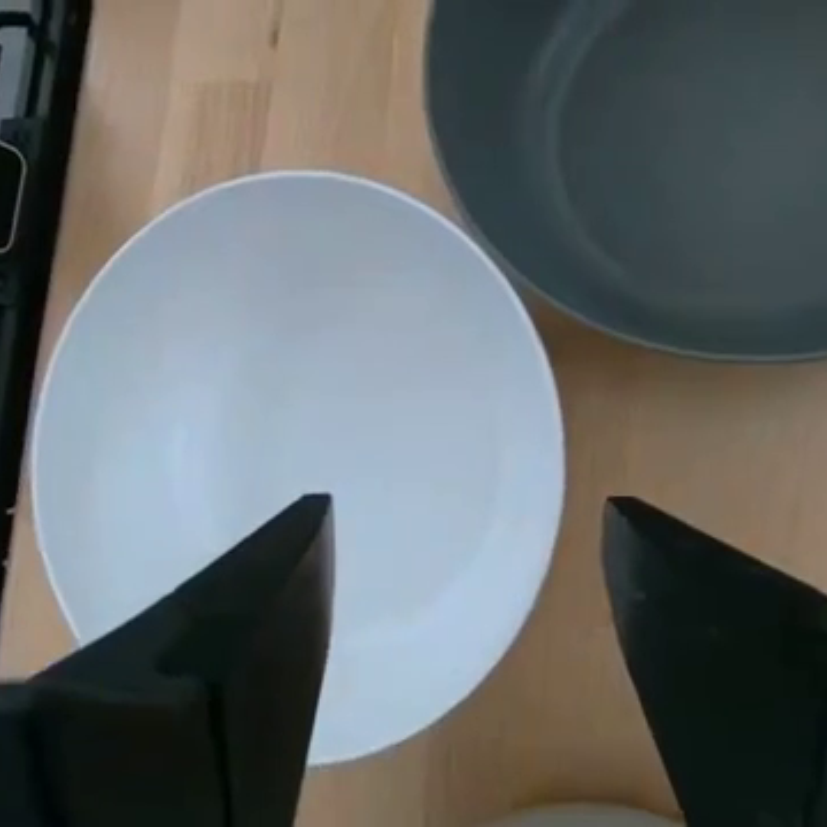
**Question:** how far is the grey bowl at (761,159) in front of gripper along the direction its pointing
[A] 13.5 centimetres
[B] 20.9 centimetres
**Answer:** [A] 13.5 centimetres

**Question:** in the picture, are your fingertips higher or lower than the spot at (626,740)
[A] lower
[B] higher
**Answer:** [B] higher

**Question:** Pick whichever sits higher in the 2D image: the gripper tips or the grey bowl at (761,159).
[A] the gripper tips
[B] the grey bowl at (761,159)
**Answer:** [B] the grey bowl at (761,159)

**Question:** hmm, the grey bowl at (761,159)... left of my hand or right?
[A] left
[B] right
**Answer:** [B] right

